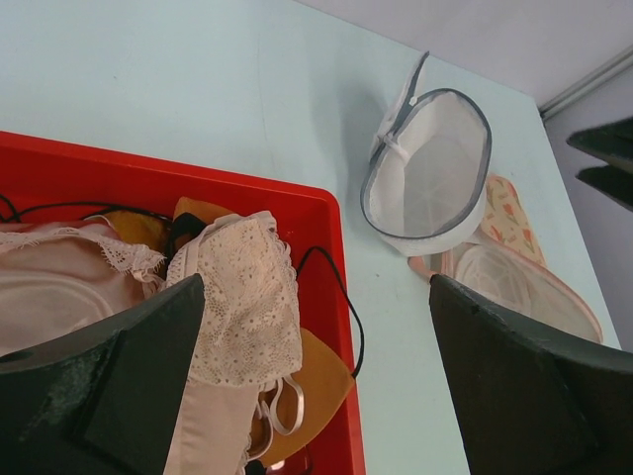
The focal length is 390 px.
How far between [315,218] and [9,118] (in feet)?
0.965

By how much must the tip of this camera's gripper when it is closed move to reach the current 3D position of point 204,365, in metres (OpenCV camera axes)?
(-0.082, 0.073, 0.129)

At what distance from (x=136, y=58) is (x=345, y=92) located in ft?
0.925

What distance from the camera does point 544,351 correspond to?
0.252 feet

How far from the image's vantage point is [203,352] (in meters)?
0.279

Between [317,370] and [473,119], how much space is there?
1.011 ft

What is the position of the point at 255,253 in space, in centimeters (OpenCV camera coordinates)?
(-5.2, 1.1, 31.5)

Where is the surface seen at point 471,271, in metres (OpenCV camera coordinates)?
(0.216, 0.044, 0.551)

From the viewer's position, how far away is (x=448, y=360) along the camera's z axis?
12.8 centimetres

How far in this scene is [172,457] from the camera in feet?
0.861

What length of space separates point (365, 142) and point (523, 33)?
1.369ft

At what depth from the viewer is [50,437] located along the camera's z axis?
66 mm

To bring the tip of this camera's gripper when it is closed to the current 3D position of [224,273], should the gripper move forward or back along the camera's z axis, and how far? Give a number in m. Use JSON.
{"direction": "forward", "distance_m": 0.148}

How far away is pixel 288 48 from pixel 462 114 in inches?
10.70

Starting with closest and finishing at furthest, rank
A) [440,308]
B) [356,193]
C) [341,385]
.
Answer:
1. [440,308]
2. [341,385]
3. [356,193]

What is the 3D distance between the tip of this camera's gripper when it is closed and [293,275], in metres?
0.192

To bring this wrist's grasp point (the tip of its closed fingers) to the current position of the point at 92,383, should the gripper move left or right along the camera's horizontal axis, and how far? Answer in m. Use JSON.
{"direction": "left", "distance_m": 0.044}

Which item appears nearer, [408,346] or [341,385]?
[341,385]

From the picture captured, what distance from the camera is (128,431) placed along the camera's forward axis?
0.091 meters

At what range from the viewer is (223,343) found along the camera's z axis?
0.962 feet

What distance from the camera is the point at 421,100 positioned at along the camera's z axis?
1.416 ft

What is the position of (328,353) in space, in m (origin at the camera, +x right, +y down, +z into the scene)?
(0.008, 0.098, 0.335)

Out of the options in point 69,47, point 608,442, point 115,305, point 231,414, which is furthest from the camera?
point 69,47

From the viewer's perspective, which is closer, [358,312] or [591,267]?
[358,312]

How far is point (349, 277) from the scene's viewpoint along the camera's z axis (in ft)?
1.509

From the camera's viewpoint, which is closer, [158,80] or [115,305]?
[115,305]

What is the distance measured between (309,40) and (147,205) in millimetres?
368
